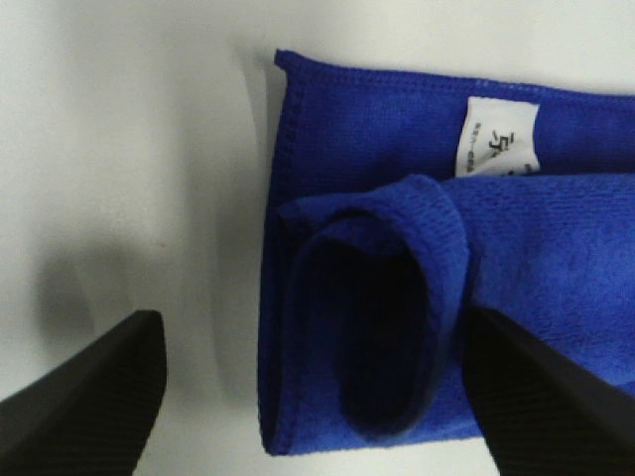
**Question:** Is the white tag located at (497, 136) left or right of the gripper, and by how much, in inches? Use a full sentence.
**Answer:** Lining my fingers up with the white tag located at (497, 136) takes a sideways move of 2.2 in to the right.

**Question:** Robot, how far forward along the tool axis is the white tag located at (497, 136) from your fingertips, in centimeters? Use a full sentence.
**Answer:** Projected onto the approach axis, the distance from the fingertips to the white tag located at (497, 136) comes to 4.7 cm.

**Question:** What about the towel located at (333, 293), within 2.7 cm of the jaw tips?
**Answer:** yes

